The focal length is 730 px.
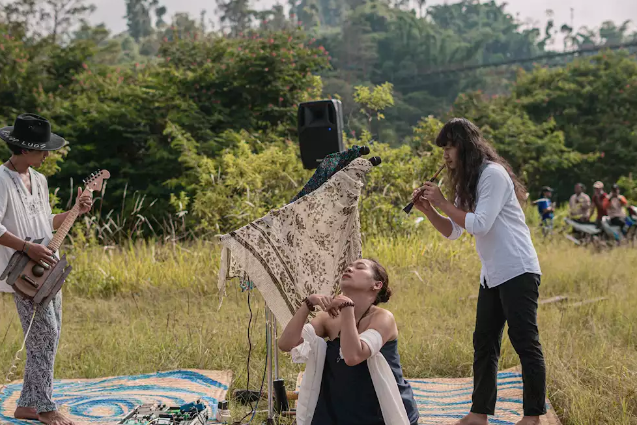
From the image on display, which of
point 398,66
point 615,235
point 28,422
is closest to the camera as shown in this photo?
point 28,422

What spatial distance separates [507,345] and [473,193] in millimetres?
1854

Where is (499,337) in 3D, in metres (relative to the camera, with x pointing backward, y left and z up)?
(-3.76, -0.92, -0.64)

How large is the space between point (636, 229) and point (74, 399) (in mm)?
10001

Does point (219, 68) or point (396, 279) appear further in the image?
point (219, 68)

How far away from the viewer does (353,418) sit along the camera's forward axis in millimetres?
3122

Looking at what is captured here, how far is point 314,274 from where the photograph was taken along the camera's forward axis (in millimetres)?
3509

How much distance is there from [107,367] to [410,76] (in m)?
39.9

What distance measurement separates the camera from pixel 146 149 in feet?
47.2

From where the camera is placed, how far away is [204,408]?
155 inches

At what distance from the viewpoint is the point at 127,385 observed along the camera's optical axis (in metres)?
4.62

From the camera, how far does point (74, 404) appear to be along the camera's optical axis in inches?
168

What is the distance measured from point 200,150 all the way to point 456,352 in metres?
9.09

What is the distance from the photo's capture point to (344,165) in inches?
142

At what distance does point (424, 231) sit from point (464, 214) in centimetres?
543

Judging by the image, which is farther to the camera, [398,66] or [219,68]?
[398,66]

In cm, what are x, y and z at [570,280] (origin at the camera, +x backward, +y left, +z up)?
(-730, -248, -67)

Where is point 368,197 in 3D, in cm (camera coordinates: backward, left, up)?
(-887, -61, 18)

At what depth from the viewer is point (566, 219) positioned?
12649mm

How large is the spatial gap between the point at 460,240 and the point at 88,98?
413 inches

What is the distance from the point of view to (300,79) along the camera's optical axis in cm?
1422

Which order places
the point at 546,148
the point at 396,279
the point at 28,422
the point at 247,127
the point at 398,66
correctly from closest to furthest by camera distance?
1. the point at 28,422
2. the point at 396,279
3. the point at 247,127
4. the point at 546,148
5. the point at 398,66

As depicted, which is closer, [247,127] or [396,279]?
[396,279]
